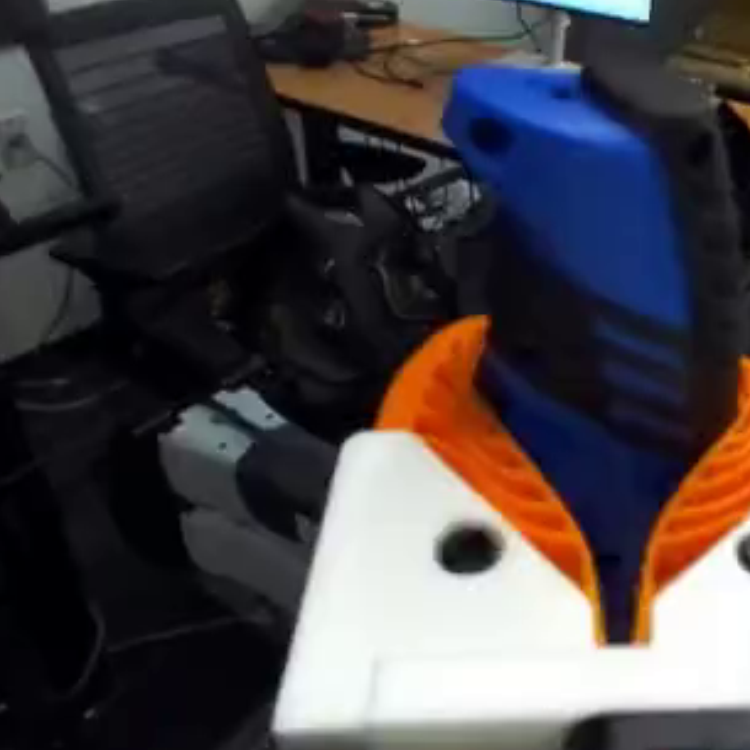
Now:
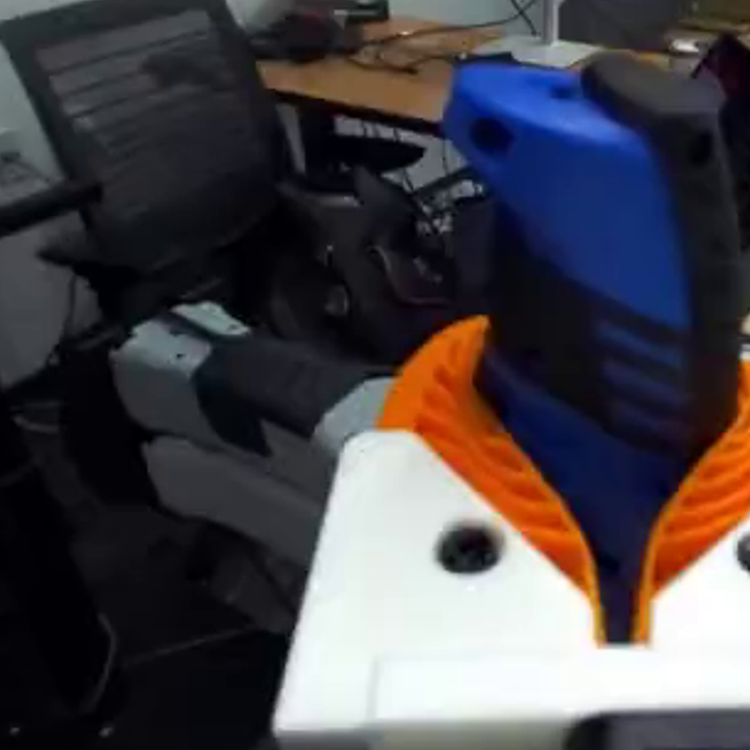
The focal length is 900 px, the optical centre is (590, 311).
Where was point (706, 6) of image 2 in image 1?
[709, 32]
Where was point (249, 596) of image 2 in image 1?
[230, 587]
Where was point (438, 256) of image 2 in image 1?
[436, 275]
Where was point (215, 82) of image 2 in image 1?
[225, 85]
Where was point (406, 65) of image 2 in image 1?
[412, 77]
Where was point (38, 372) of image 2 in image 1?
[33, 349]
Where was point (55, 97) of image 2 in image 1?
[71, 95]
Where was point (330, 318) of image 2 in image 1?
[327, 329]
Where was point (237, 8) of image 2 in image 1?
[249, 10]
